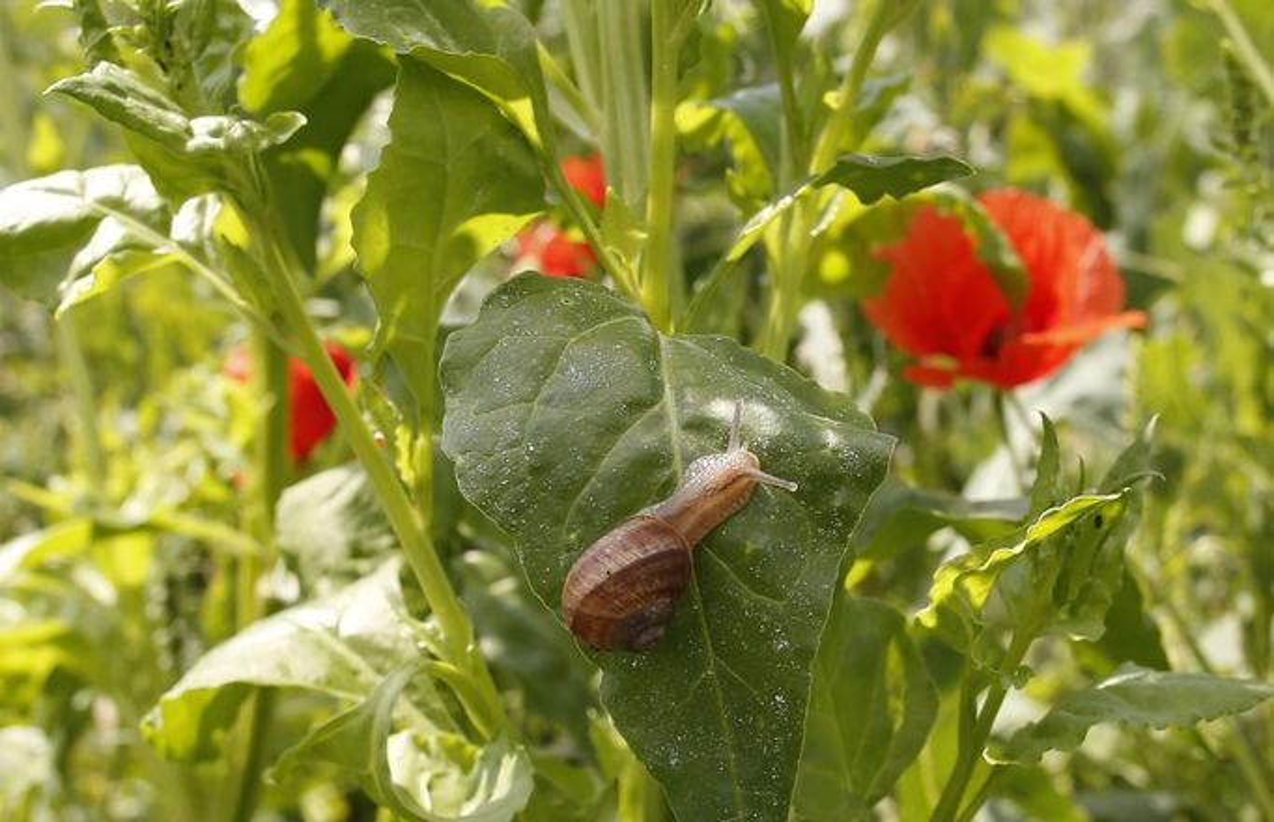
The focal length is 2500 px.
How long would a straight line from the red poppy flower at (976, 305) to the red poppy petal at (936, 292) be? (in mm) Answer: about 13 mm
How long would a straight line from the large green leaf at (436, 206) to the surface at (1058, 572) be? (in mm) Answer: about 149 mm
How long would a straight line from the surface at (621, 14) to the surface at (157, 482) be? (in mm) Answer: about 330 mm
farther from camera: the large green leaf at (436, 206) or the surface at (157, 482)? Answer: the surface at (157, 482)
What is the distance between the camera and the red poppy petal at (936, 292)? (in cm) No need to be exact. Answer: about 69 cm
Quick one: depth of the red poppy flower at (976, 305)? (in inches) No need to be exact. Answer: about 28 in
